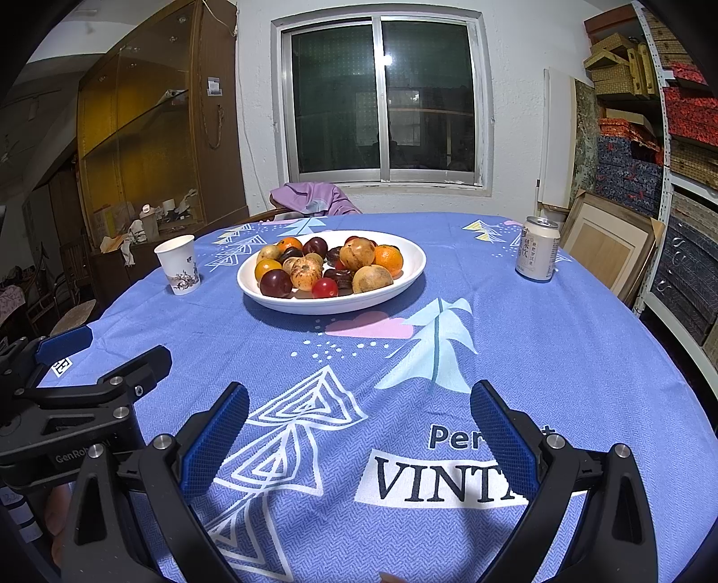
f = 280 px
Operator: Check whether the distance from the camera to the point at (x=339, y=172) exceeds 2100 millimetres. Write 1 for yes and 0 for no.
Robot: 0
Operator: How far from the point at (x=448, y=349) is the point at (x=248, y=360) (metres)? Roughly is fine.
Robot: about 0.19 metres
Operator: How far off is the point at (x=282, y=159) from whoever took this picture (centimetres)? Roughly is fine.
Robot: about 138 centimetres
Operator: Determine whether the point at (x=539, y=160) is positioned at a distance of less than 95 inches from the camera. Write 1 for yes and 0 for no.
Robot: 1
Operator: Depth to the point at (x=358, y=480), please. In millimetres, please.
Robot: about 151 millimetres
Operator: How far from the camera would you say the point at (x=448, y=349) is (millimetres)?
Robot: about 227 millimetres
